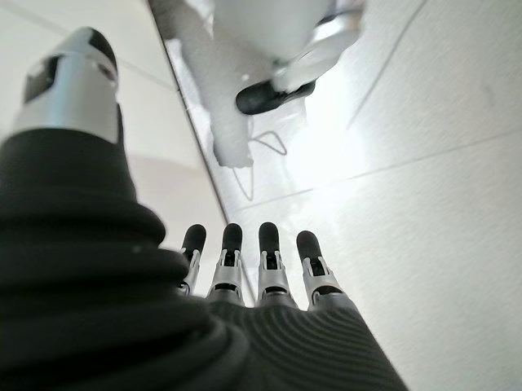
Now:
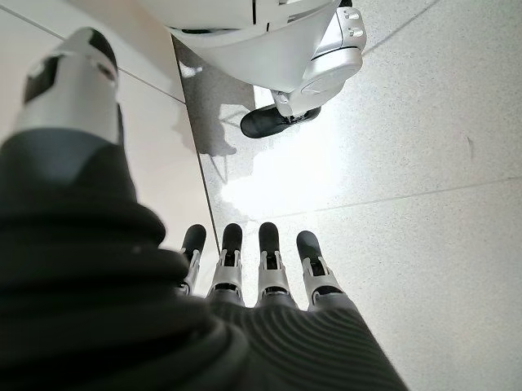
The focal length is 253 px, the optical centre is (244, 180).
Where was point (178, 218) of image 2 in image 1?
[179, 194]
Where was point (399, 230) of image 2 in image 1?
[422, 195]
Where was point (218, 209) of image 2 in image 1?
[229, 195]
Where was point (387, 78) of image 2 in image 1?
[384, 36]
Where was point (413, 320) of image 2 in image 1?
[453, 293]
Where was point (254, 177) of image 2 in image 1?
[260, 159]
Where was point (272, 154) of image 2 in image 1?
[274, 133]
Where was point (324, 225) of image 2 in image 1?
[338, 198]
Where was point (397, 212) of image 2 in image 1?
[417, 175]
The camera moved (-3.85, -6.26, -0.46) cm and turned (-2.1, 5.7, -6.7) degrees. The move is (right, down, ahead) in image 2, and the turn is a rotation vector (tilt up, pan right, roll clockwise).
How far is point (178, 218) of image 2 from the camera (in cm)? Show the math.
Same point in image 1: (179, 194)
Lens distortion: small
With the camera's turn undone = (179, 194) rotated by (2.1, -5.7, 6.7) degrees = (151, 176)
Shift in y = 176 - 218 = -42 px
Pixels from centre = 176 - 180 = -4 px
Depth = (focal length × move down - pixels from centre × move ahead) / shift = (253 × (-6.26) - (-4) × (-0.46)) / (-42) = (-1583.78 - 1.84) / (-42) = -1585.62 / (-42) = 37.8 cm
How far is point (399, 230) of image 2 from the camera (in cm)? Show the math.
Same point in image 1: (422, 195)
Lens distortion: too large to triangulate
Depth ≈ 59.1 cm
